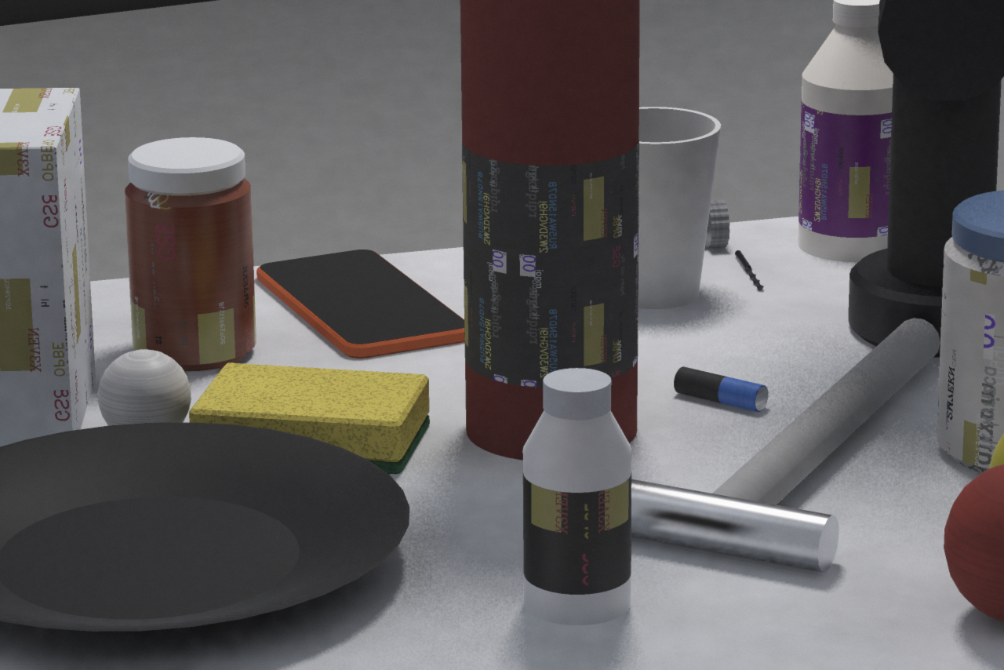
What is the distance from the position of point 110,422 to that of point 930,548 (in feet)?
1.376

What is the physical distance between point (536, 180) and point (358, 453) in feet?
0.538

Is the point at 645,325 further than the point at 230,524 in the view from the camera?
Yes

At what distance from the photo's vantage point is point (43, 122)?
1.621 metres

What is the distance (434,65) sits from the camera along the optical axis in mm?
5068

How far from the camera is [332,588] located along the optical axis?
1.425 m

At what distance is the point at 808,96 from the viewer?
1896 mm

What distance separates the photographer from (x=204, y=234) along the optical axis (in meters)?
1.716

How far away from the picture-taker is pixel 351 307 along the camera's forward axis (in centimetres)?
181.7

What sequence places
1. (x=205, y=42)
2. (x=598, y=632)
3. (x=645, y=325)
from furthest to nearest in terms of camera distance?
1. (x=205, y=42)
2. (x=645, y=325)
3. (x=598, y=632)

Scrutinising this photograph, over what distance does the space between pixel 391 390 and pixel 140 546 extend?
0.182 metres

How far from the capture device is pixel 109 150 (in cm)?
464.7

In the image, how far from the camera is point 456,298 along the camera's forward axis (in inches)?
73.04

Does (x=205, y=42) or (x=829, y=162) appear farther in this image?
(x=205, y=42)

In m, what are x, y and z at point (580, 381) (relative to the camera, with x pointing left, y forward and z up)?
(-0.035, 1.423, -0.021)

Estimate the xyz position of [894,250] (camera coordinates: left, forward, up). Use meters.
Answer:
(-0.215, 1.772, 0.046)

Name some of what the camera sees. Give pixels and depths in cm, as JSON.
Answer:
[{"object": "battery", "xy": [721, 388], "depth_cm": 168.6}]

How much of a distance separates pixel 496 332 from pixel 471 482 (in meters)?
0.076
